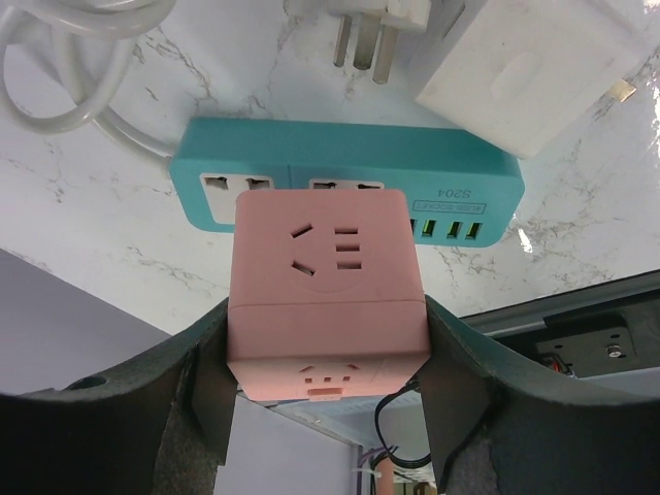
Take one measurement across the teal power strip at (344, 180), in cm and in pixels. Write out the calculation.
Real size ≈ 15.6 cm
Edge pixels: (170, 171), (523, 191)
Apparent size = √((523 − 170)² + (191 − 171)²) = 354 px
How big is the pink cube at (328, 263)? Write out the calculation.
Real size ≈ 7.3 cm
Edge pixels: (328, 190), (328, 399)
Apparent size = 399 − 190 = 209 px
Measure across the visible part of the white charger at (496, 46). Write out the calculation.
Real size ≈ 6.1 cm
Edge pixels: (441, 17), (597, 99)
Apparent size = √((597 − 441)² + (99 − 17)²) = 176 px
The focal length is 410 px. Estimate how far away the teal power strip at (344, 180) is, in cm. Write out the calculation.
Distance from the camera = focal length × real size / apparent size = 410 × 15.6 / 354 = 18.1 cm
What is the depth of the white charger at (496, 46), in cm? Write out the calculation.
Distance from the camera = focal length × real size / apparent size = 410 × 6.1 / 176 = 14.2 cm
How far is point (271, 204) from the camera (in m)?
0.133
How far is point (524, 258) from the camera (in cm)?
25.8
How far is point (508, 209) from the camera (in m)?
0.183
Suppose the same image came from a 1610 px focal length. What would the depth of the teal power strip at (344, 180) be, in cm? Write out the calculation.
Distance from the camera = focal length × real size / apparent size = 1610 × 15.6 / 354 = 70.9 cm
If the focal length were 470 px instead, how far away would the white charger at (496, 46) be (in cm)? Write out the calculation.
Distance from the camera = focal length × real size / apparent size = 470 × 6.1 / 176 = 16.3 cm
